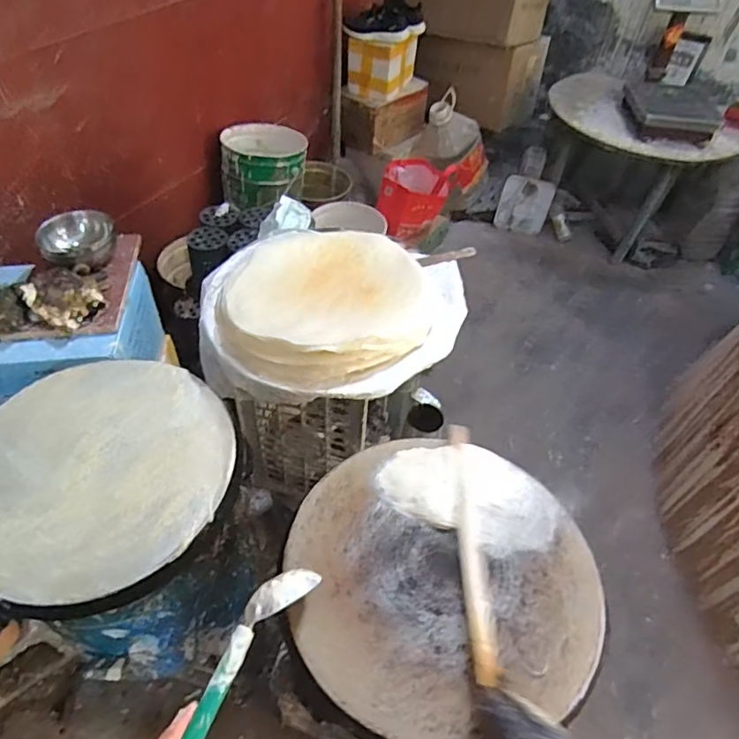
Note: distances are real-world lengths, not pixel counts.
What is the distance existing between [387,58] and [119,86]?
3.916 feet

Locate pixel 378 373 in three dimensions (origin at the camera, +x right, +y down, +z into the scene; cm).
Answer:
(1.3, 0.8, 93.4)

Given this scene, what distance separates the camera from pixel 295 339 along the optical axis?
0.90 metres

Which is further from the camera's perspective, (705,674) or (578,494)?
(578,494)

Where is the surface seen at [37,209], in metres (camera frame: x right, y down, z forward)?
(-0.909, -0.436, 1.456)

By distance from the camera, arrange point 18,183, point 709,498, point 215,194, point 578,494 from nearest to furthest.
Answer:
point 18,183 < point 709,498 < point 578,494 < point 215,194

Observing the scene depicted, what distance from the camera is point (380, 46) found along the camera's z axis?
2272mm

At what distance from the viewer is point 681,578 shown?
1584mm

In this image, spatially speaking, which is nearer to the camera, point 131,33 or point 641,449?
point 131,33

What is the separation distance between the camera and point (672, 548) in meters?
1.63

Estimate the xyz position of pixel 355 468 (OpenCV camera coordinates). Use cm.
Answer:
(-2.2, 14.0, 77.3)

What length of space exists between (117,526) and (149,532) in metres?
0.04

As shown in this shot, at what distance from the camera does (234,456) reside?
77.5cm

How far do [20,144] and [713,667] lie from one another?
2.22 meters

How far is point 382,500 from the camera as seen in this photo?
0.74m

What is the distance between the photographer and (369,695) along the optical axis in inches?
22.97

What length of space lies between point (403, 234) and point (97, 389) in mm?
1794

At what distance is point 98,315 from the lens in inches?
38.92

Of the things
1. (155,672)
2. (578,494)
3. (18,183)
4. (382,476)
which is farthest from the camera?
(578,494)

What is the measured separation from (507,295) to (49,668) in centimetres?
213.2

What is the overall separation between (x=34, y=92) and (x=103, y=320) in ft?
2.54

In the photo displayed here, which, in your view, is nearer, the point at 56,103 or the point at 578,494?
the point at 56,103

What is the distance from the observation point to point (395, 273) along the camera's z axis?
107.2 cm
